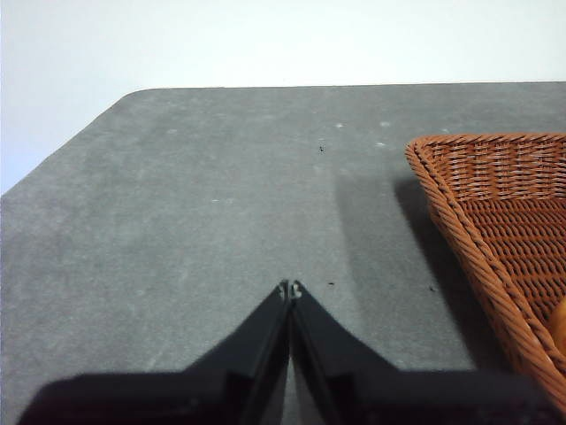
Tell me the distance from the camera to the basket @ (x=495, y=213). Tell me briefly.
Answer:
14.1 inches, roughly.
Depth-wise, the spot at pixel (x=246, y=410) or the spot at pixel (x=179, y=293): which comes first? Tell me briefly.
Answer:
Looks like the spot at pixel (x=246, y=410).
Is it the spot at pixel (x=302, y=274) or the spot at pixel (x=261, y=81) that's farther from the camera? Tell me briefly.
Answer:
Looks like the spot at pixel (x=261, y=81).
